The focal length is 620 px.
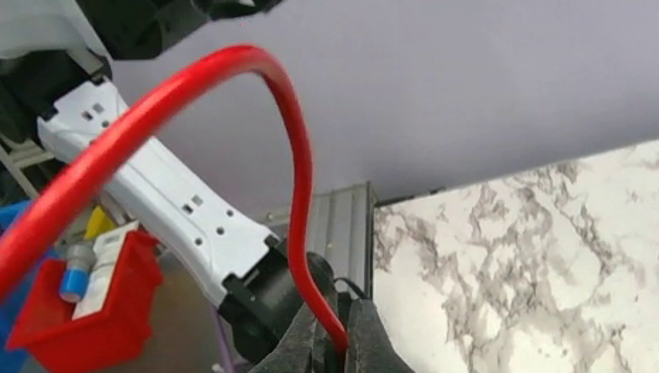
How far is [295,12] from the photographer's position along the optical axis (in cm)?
67.1

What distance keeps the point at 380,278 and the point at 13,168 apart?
2.19 metres

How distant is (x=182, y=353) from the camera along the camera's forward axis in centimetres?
65.1

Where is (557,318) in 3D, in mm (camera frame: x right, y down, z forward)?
(200, 115, 518)

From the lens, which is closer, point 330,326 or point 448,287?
point 330,326

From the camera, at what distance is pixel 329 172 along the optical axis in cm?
78.1

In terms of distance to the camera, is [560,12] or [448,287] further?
[560,12]

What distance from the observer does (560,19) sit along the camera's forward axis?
0.65 m

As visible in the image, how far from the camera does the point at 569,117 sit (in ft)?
2.32

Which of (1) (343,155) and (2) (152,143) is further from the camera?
(1) (343,155)

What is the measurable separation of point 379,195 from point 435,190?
73mm

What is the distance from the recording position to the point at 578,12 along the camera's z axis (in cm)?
64.4

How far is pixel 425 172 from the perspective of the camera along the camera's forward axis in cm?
76.9

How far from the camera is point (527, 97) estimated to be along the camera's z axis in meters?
0.70

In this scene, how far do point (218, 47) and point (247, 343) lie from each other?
14.08 inches

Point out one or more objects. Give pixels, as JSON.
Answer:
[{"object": "cable", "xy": [233, 65]}]

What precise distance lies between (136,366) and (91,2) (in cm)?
46.6

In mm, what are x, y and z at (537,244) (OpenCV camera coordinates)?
(208, 58, 597)
